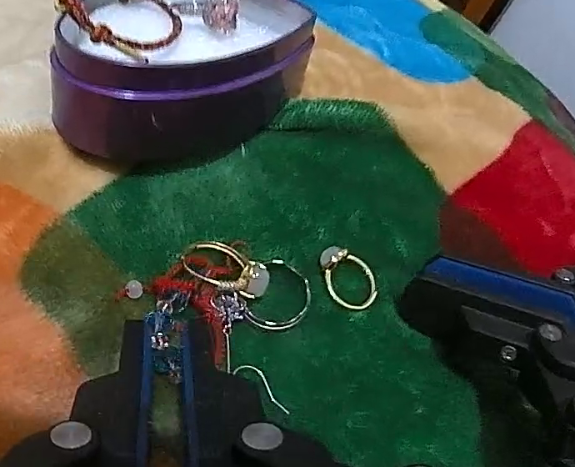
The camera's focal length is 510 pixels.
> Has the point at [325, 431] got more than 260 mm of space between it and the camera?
no
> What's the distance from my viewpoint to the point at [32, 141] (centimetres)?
14.8
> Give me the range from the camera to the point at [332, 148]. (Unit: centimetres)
19.1
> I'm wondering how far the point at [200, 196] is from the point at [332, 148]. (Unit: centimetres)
5.6
